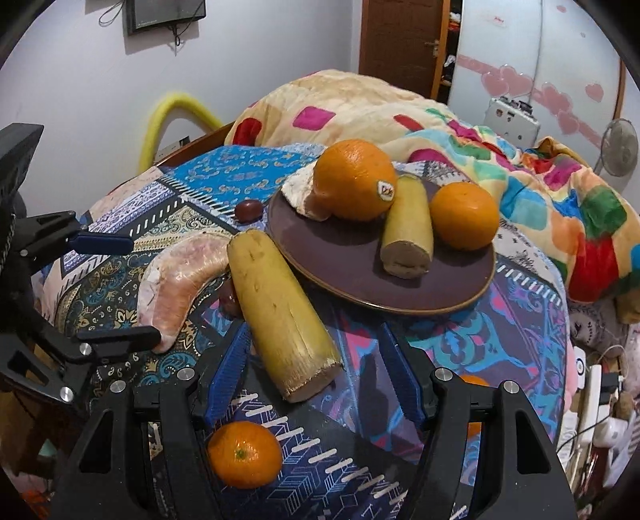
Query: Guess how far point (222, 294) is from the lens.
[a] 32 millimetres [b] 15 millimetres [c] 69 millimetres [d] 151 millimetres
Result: [d]
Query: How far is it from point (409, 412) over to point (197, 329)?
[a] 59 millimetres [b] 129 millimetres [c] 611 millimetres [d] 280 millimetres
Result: [b]
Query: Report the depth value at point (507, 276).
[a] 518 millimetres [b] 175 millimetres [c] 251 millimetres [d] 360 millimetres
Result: [b]
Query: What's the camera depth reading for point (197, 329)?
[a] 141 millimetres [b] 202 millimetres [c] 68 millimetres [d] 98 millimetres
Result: [a]
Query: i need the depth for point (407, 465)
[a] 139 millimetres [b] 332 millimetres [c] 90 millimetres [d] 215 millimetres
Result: [c]
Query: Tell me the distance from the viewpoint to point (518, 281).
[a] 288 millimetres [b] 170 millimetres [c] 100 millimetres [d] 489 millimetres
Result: [b]
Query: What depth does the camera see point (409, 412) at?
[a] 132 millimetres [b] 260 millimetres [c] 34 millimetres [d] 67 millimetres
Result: [d]
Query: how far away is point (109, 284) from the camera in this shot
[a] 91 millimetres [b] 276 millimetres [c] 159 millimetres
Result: [c]
